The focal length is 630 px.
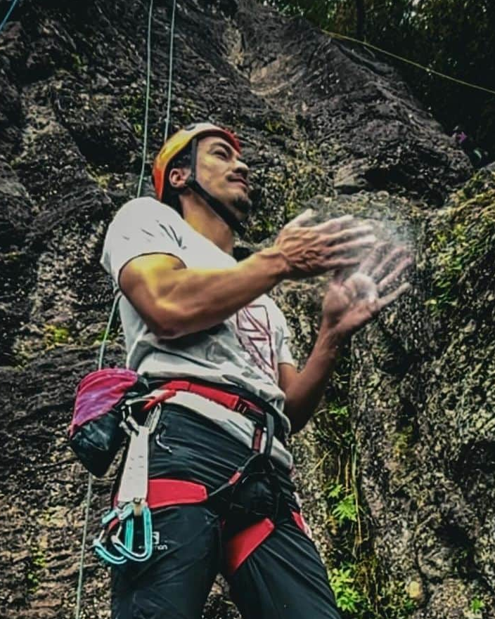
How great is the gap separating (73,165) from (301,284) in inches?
85.8

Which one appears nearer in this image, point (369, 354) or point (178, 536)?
point (178, 536)

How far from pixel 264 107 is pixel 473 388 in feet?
16.7

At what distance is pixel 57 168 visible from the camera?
5.40 metres

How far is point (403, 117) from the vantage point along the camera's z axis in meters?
7.18

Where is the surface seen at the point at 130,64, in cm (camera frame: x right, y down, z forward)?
(-123, -258, 678)

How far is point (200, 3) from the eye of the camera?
9.62 meters

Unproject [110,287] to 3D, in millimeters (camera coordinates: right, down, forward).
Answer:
(-1034, -163, 4850)

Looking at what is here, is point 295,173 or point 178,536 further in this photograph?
point 295,173

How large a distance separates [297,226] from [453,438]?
1736 mm

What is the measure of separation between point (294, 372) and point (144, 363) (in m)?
0.67

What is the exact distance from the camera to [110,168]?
18.9 ft

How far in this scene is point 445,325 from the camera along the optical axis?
3468mm

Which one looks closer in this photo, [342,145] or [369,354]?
[369,354]

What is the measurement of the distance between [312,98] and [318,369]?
21.0 feet

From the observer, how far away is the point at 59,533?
339 centimetres

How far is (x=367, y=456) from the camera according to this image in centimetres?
400

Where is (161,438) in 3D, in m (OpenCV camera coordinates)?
(-0.24, 0.36, 1.74)

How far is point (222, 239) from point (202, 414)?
0.86 meters

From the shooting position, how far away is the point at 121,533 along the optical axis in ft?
5.27

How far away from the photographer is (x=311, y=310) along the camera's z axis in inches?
198

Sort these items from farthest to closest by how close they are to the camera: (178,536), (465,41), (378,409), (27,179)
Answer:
(465,41), (27,179), (378,409), (178,536)

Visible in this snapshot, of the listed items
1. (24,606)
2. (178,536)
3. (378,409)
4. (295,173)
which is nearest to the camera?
(178,536)
